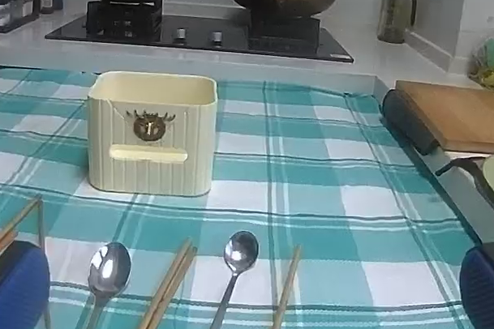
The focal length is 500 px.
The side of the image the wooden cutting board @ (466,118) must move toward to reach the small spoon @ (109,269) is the left.
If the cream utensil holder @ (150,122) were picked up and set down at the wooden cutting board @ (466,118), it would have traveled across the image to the right.
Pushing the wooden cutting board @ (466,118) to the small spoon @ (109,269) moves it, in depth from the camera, closer
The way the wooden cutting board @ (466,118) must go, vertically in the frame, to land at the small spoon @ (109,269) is down.
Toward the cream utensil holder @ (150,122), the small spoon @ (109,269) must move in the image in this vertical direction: up.
